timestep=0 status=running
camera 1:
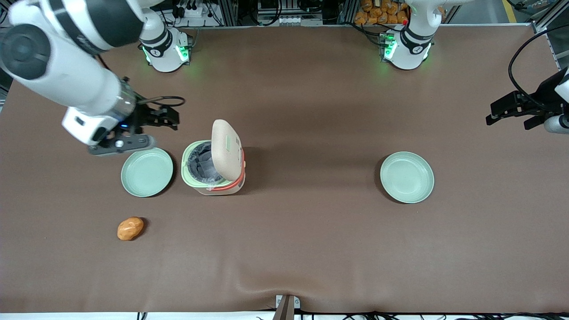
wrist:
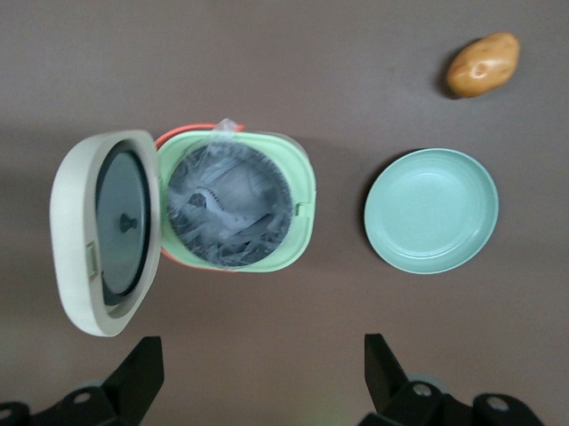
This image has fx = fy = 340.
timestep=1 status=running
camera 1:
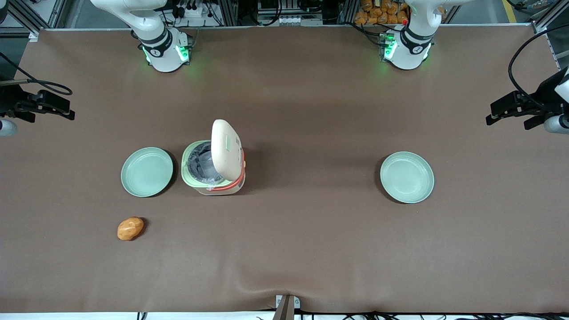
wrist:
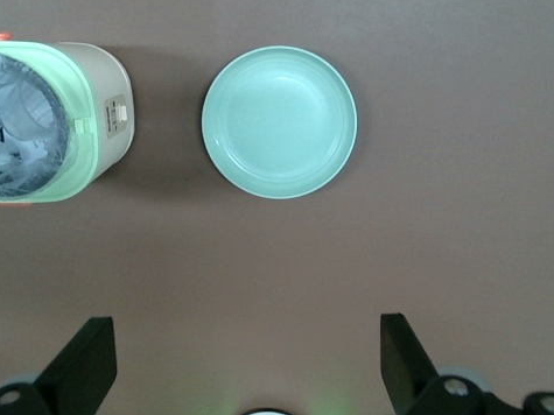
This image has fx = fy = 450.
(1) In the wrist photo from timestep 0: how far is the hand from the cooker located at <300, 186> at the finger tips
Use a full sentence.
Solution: From the fingertips, the distance to the cooker located at <300, 186> comes to 23.8 cm.
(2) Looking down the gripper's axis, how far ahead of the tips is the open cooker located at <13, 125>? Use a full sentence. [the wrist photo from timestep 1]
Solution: Along the tool axis, the open cooker located at <13, 125> sits beyond the tool tip by 27.7 cm.
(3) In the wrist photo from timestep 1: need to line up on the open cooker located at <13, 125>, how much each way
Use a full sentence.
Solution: To center the open cooker located at <13, 125> on the tool axis, the gripper moves 24.6 cm left and 4.7 cm up.
